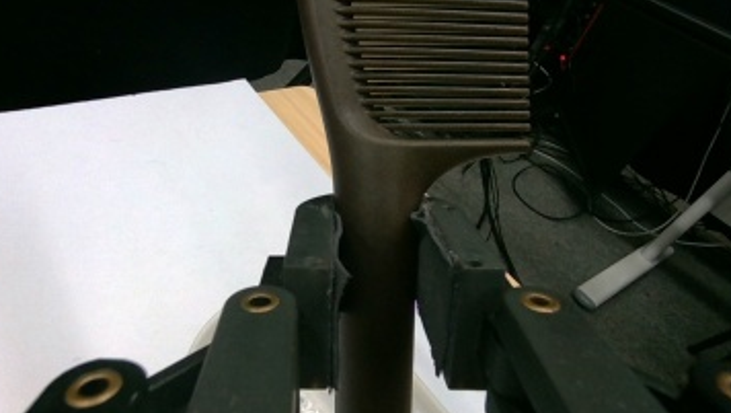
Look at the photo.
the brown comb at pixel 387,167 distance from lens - 0.09 m
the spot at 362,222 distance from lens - 0.09 m
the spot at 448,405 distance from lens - 0.28 m
